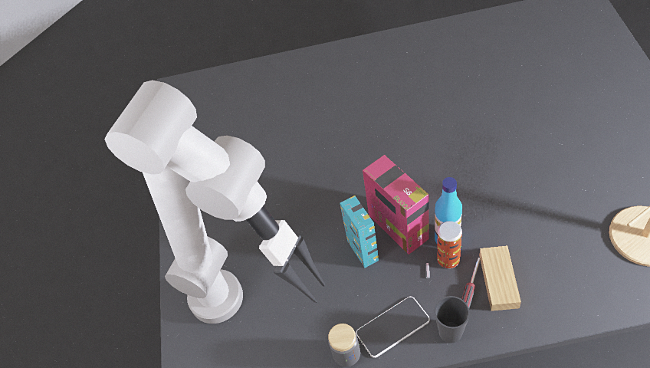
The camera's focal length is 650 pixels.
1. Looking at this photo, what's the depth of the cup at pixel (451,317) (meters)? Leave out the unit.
1.43
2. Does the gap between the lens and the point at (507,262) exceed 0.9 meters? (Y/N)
Y
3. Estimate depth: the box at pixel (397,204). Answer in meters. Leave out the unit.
1.43
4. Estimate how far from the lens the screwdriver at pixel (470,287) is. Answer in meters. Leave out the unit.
1.47
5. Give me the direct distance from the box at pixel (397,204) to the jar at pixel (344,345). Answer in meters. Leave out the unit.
0.32
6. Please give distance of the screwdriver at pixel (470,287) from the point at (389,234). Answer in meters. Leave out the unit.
0.24
